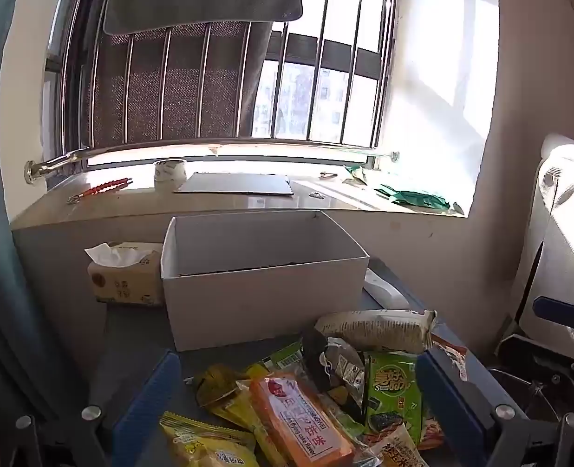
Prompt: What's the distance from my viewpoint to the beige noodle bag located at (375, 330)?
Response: In this image, the depth of the beige noodle bag located at (375, 330) is roughly 13.0 in.

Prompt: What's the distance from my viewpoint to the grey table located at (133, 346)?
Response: In this image, the depth of the grey table located at (133, 346) is roughly 13.6 in.

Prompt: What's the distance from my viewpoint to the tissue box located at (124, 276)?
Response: In this image, the depth of the tissue box located at (124, 276) is roughly 15.7 in.

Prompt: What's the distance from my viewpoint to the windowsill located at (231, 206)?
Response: In this image, the depth of the windowsill located at (231, 206) is roughly 22.0 in.

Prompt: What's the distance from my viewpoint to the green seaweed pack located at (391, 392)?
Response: In this image, the depth of the green seaweed pack located at (391, 392) is roughly 11.1 in.

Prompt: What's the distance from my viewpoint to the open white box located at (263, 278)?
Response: In this image, the depth of the open white box located at (263, 278) is roughly 13.7 in.

